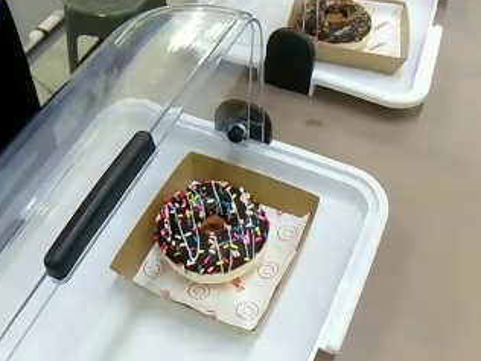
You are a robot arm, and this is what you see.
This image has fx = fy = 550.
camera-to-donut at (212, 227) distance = 45 cm.
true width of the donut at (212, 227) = 9 cm.
